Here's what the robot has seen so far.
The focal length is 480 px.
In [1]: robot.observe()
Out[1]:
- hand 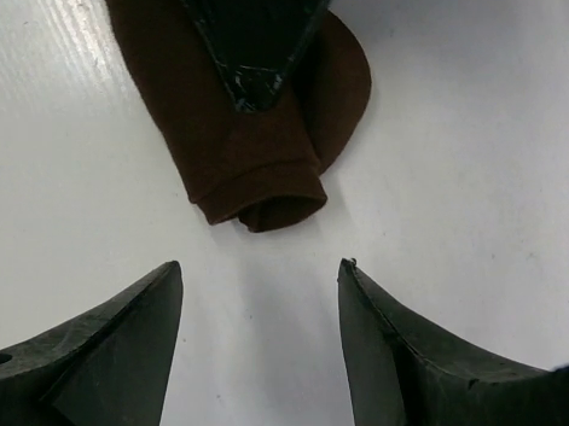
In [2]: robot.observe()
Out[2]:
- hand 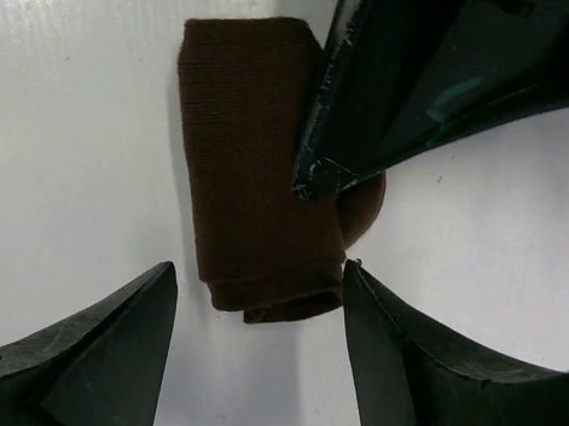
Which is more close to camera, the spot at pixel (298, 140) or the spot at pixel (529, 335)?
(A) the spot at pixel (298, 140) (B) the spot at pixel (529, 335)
A
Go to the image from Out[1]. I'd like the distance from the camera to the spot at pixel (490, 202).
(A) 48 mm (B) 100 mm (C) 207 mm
C
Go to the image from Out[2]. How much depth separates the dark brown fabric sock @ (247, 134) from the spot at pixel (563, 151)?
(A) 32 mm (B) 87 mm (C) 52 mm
C
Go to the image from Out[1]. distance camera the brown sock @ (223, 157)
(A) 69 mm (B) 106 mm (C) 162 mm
C
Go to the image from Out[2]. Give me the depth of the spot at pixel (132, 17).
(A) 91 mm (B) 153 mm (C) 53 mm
B
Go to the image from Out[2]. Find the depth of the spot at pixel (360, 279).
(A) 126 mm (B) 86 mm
A
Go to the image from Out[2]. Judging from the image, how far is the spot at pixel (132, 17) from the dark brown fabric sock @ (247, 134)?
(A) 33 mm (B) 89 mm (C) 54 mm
C
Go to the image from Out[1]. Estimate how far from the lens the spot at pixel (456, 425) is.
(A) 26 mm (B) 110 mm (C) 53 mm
C
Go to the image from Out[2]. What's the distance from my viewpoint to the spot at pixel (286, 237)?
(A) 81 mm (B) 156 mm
B
